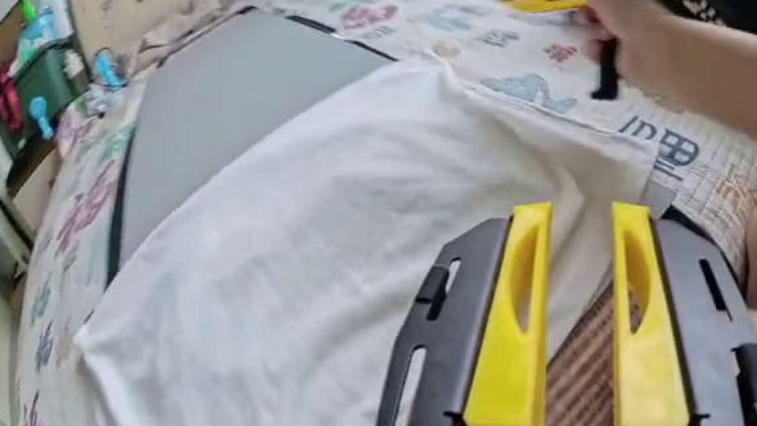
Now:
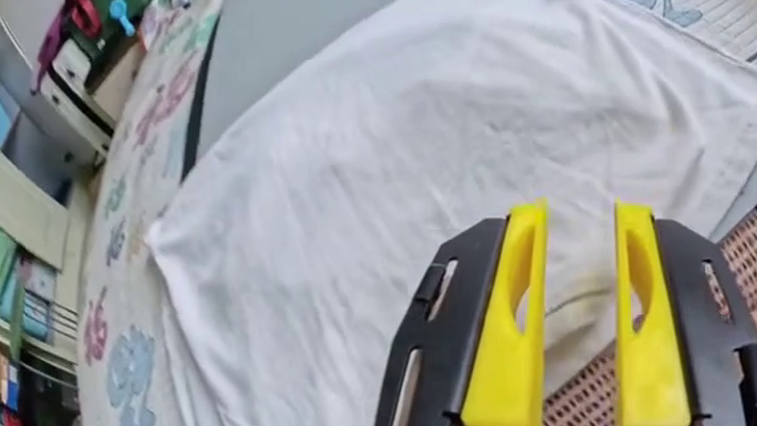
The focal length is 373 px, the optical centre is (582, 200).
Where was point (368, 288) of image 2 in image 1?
[297, 369]
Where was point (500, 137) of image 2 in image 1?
[406, 219]
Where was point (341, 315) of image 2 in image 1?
[273, 395]
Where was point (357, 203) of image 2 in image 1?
[281, 290]
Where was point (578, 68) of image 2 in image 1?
[470, 155]
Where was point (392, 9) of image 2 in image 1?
[302, 118]
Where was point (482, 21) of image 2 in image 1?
[384, 124]
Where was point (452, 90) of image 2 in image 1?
[361, 184]
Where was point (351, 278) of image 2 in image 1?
[279, 359]
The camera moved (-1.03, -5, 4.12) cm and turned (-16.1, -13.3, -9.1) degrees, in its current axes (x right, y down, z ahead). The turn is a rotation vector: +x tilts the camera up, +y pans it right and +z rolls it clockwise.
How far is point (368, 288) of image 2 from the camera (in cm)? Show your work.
In image 1: (297, 369)
Lens distortion: too large to triangulate
Estimated depth ≈ 29.8 cm
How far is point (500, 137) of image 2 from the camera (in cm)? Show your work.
In image 1: (406, 219)
Lens distortion: too large to triangulate
Estimated depth ≈ 35.3 cm
